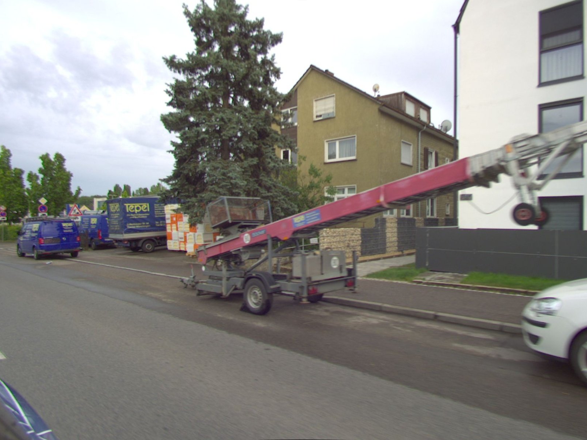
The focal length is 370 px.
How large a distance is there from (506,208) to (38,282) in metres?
14.7

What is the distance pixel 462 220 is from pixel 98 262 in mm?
16307

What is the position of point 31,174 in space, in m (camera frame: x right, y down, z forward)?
(-28.07, -4.76, 40.18)

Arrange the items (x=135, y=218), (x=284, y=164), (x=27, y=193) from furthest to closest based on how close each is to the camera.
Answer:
1. (x=27, y=193)
2. (x=135, y=218)
3. (x=284, y=164)

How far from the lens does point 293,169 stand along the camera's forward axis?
624 inches

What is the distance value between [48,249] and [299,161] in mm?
14436

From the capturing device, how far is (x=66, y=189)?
1585 inches

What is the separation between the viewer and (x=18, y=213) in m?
42.5

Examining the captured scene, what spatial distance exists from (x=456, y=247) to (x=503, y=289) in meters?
1.98

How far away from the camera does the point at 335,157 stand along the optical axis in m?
21.9

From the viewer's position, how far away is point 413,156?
918 inches

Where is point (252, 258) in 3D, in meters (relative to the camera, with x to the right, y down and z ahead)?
(-0.85, 0.78, 7.72)

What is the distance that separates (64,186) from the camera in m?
40.1

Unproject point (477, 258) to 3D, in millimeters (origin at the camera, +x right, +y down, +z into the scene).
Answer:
(4516, 917, 8843)

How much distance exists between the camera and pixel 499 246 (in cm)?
855

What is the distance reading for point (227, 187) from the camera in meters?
13.6

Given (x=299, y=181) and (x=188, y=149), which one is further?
(x=299, y=181)

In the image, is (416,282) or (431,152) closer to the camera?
(416,282)

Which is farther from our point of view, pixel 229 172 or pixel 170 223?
pixel 170 223

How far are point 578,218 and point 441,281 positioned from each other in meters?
5.60

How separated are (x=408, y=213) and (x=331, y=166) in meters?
5.86

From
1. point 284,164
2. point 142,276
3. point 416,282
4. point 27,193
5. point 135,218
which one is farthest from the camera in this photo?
point 27,193

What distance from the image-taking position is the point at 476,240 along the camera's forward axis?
8.84 meters
